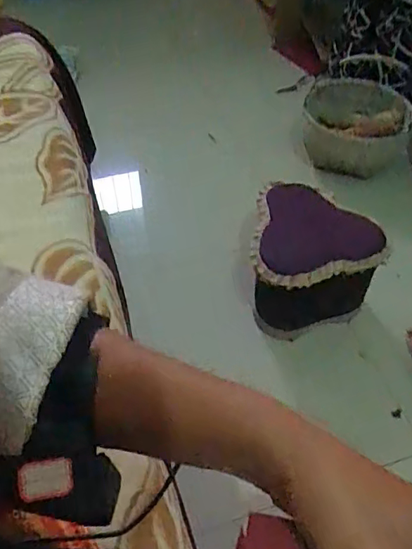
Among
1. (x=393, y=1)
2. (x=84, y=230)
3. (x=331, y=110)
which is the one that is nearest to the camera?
(x=84, y=230)

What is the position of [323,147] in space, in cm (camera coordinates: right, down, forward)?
(31.2, -33.9, 140.1)

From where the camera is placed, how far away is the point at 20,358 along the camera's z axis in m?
0.258

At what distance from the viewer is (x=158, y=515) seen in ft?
1.668

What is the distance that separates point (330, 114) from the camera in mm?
1500

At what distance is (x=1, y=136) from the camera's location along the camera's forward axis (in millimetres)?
900

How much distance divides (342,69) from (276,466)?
1.359 metres

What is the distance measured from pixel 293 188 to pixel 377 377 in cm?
42.0

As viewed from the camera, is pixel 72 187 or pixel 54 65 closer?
pixel 72 187

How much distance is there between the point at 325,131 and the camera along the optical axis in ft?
4.494

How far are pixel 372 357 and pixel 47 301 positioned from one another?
92.1 cm

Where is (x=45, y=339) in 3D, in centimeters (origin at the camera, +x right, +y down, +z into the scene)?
(-8.1, 3.3, 26.3)

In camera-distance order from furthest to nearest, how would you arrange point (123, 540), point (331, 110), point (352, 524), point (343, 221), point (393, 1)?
point (331, 110), point (393, 1), point (343, 221), point (123, 540), point (352, 524)

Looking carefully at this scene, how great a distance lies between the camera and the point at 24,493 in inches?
10.29

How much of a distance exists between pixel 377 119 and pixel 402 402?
822 millimetres

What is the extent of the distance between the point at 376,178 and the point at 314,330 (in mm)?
524

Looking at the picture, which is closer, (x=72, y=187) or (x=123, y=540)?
(x=123, y=540)

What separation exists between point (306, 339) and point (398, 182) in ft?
1.841

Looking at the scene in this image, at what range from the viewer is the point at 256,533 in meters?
0.269

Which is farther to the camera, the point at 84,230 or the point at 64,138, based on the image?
the point at 64,138

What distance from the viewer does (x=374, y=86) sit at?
1423mm

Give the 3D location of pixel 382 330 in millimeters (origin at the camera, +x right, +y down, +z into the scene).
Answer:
(367, 116, 1089)

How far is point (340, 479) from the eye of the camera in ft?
0.789
